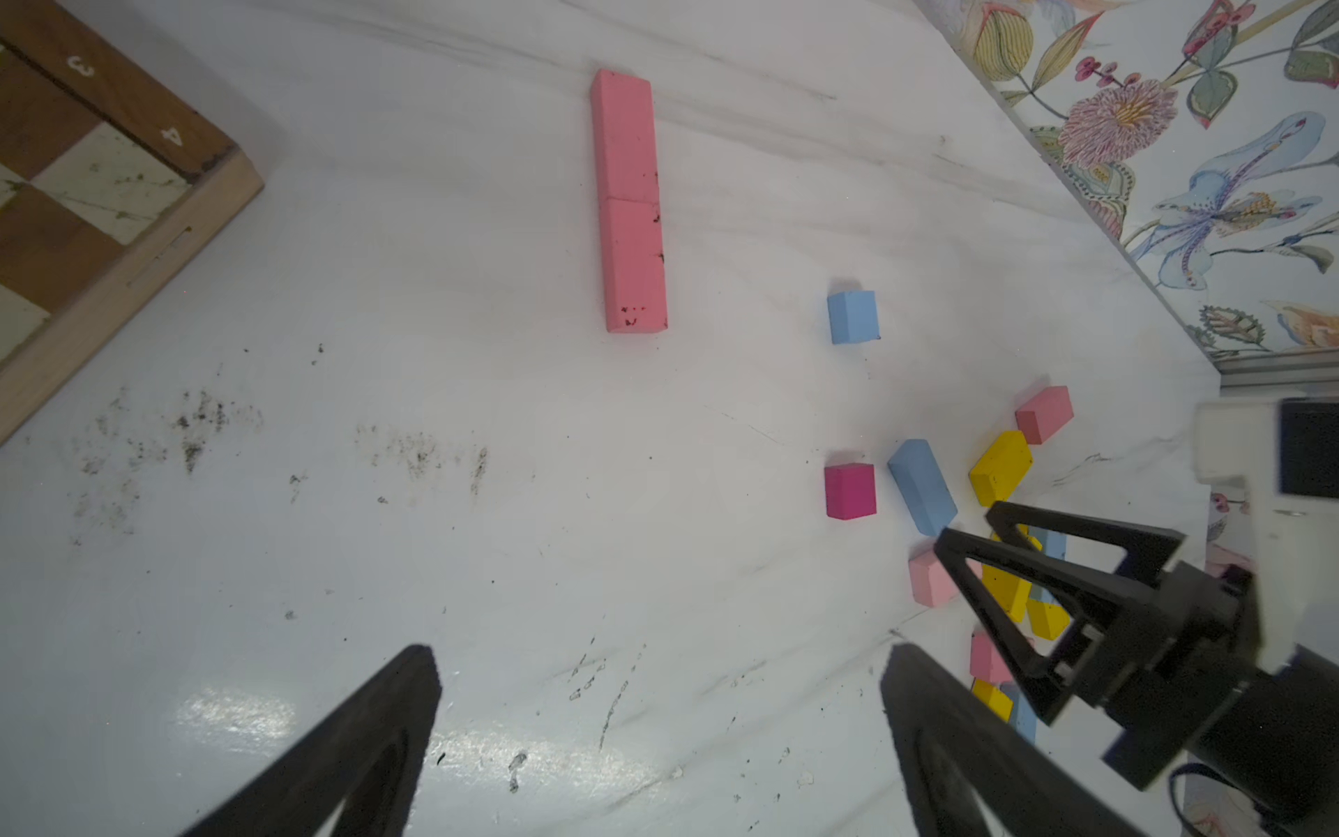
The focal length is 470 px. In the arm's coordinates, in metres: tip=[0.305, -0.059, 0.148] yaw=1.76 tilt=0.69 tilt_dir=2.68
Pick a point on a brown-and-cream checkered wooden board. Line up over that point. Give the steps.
Brown-and-cream checkered wooden board: pixel (155, 108)
Spot straight below the gripper: (528, 541)
Error right in the image ≈ -0.123 m
Error up in the image ≈ 0.142 m
Image right, in the arm's axes = (cos(yaw), sin(yaw)) = (cos(1.76), sin(1.76)) = (-0.188, 0.982)
Image up, in the arm's axes = (-sin(yaw), cos(yaw)) = (-0.982, -0.188)
Move = error right · image right + error up · image up = -0.123 · (-0.188, 0.982) + 0.142 · (-0.982, -0.188) = (-0.116, -0.147) m
Goal = tip + move = (0.305, -0.059) + (-0.116, -0.147) = (0.189, -0.206) m
Length of the move = √((-0.116)² + (-0.147)²) = 0.187 m
Lined up to begin with (within 0.02 m)? 0.187 ≥ 0.02, so no
